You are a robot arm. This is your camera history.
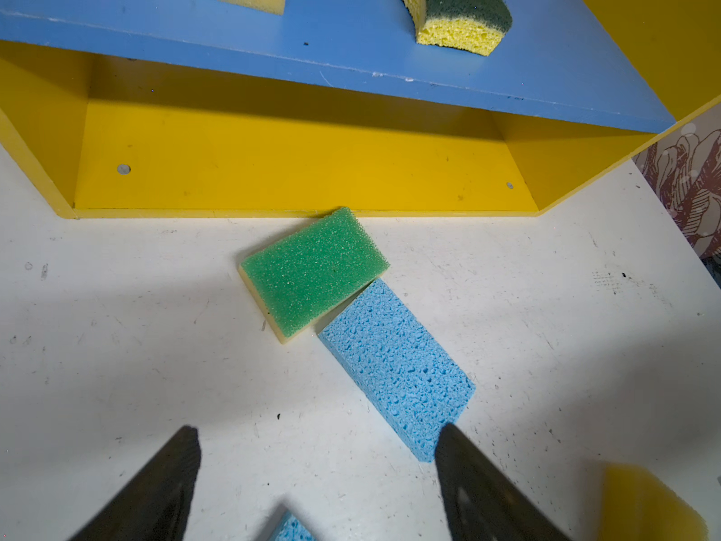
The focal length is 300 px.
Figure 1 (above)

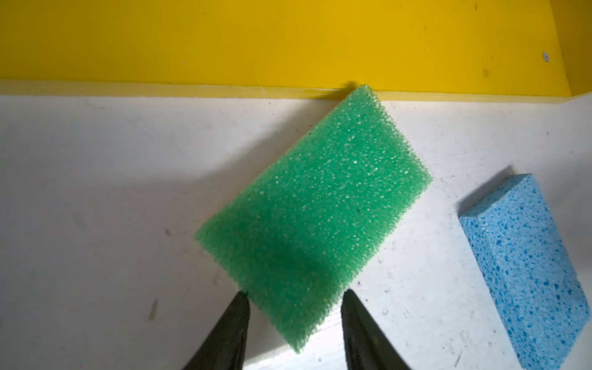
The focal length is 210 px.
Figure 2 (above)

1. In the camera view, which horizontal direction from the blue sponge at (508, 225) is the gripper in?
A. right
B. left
B. left
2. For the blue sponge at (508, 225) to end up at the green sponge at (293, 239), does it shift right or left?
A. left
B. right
A. left
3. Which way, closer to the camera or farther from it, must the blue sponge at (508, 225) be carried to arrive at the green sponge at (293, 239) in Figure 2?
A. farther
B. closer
B. closer
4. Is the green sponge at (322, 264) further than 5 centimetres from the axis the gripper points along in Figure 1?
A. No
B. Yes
A. No
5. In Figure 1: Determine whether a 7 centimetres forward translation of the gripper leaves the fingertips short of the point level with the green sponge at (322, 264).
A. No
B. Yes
B. Yes
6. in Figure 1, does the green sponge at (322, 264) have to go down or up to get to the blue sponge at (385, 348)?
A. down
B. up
A. down
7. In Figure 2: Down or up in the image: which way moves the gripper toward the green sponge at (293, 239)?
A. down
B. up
B. up
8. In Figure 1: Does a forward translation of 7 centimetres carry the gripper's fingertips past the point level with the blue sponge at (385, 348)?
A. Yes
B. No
B. No
